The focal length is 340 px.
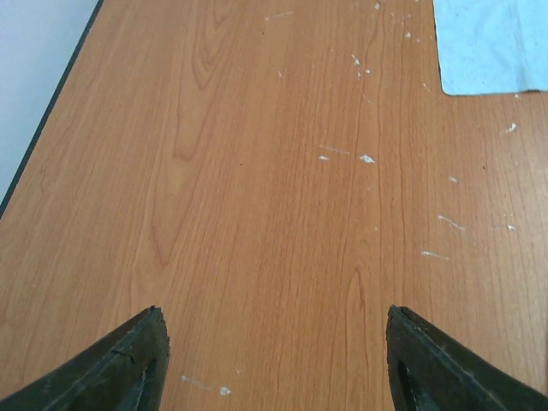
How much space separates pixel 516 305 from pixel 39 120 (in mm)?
535

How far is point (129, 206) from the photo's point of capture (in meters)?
0.329

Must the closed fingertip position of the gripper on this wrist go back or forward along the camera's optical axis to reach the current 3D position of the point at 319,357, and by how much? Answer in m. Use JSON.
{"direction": "forward", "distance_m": 0.146}

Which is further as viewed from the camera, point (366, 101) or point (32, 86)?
point (32, 86)

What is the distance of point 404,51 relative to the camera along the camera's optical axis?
33.2 centimetres

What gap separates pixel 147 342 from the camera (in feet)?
0.277

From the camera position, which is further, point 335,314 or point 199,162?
point 199,162

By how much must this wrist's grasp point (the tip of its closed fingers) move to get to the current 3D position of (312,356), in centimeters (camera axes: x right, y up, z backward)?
(2.8, -7.4, -14.8)

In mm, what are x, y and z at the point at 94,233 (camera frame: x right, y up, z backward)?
(-173, -26, -326)

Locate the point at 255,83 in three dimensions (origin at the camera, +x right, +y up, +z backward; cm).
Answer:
(-1.7, 13.1, -35.7)

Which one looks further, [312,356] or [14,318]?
[14,318]

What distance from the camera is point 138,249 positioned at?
1.011ft

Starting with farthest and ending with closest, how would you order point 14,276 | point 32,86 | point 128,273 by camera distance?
point 32,86 > point 14,276 > point 128,273

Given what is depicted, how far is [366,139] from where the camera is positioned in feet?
0.992

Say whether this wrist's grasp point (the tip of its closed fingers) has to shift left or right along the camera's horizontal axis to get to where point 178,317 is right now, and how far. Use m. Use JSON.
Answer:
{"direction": "left", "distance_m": 0.078}

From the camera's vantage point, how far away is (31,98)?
1.361 feet

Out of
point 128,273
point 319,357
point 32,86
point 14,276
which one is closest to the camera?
point 319,357

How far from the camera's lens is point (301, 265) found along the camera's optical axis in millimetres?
271

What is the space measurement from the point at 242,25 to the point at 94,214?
0.898ft

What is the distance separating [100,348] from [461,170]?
0.937 ft

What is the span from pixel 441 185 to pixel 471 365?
0.237m

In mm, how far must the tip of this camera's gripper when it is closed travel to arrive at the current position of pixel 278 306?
172

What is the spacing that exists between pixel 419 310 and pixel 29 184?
411 millimetres

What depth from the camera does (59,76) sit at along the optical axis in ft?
1.474

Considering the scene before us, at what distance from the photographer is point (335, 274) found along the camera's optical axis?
0.262 metres

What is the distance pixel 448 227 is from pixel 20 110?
1.583 ft

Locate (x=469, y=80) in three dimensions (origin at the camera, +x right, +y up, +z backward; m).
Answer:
(0.181, 0.116, -0.303)
